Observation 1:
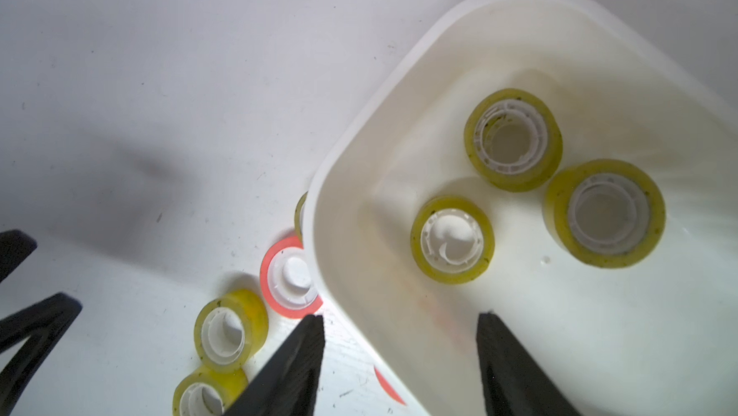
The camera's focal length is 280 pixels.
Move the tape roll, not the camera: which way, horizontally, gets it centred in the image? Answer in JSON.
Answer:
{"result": "left"}
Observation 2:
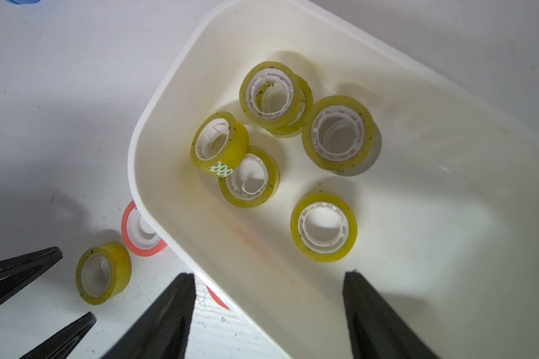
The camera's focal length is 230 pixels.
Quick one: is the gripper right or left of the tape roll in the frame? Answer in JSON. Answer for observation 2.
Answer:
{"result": "right"}
